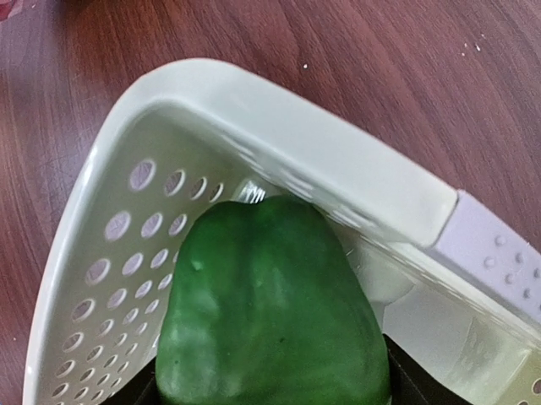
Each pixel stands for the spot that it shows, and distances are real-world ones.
As the crow flies, the point at (286, 140) to the point at (295, 337) is 4.6 centimetres.
In the real scene, the point at (92, 116) and the point at (444, 137) are separated by 19.7 centimetres, point to point.
The estimated depth of the point at (64, 48) from the camera is 15.6 centimetres.
Straight-line distance, the point at (64, 48) to the point at (191, 12): 11.2 centimetres.
The point at (286, 140) has a depth from the camera of 4.5 centimetres.
Looking through the camera, the point at (444, 137) is about 11.9 centimetres away.
The nearer to the camera, of the point at (139, 228) and the point at (92, 116), is the point at (139, 228).
Out of the point at (191, 12) and the point at (295, 337), closest to the camera is the point at (295, 337).
